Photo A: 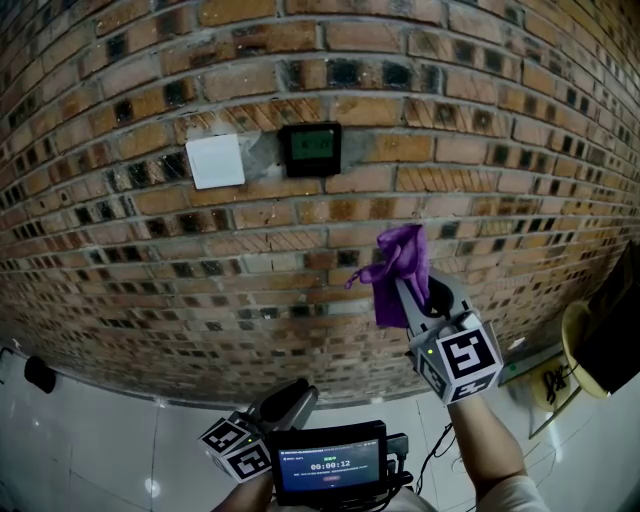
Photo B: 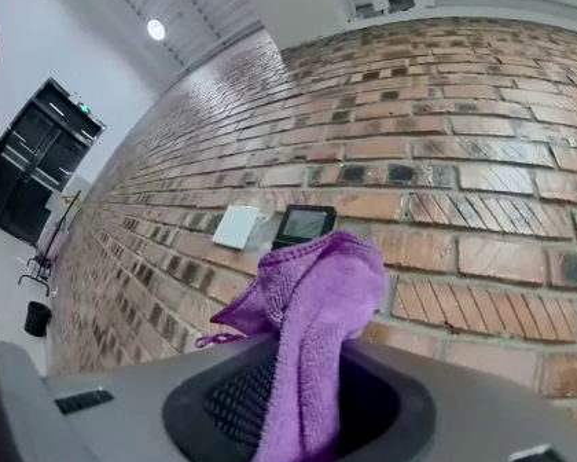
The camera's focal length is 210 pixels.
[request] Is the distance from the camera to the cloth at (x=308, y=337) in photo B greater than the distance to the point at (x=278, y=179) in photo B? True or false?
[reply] False
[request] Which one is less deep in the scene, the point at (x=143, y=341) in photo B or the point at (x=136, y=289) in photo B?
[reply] The point at (x=143, y=341) in photo B
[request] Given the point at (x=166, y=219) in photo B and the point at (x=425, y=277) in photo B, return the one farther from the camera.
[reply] The point at (x=166, y=219) in photo B
